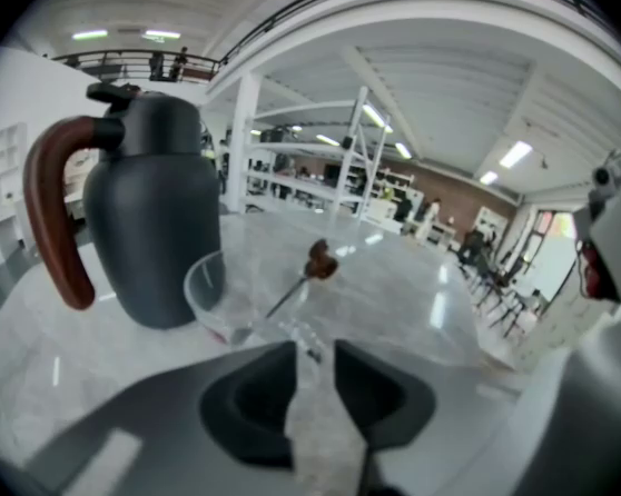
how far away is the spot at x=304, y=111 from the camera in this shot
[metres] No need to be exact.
1.52 metres
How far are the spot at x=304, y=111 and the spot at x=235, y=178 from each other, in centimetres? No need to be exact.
159 centimetres
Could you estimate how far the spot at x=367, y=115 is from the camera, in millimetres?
1306 millimetres
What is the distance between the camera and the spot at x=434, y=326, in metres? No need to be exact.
0.22 metres
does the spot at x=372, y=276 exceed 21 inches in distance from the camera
nope
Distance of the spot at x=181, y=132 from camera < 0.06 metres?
nope
